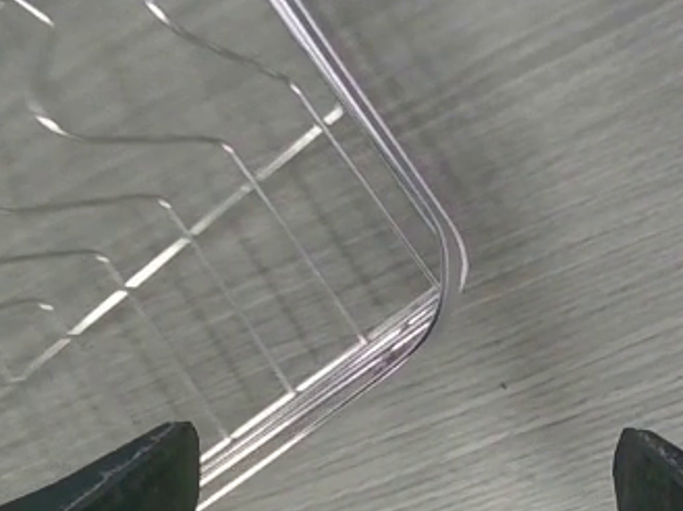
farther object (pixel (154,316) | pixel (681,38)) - pixel (154,316)
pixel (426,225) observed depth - 0.277 m
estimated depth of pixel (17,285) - 0.333 m
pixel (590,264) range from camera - 0.258 m
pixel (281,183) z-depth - 0.295 m
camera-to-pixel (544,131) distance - 0.263 m
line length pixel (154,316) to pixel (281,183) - 0.071 m
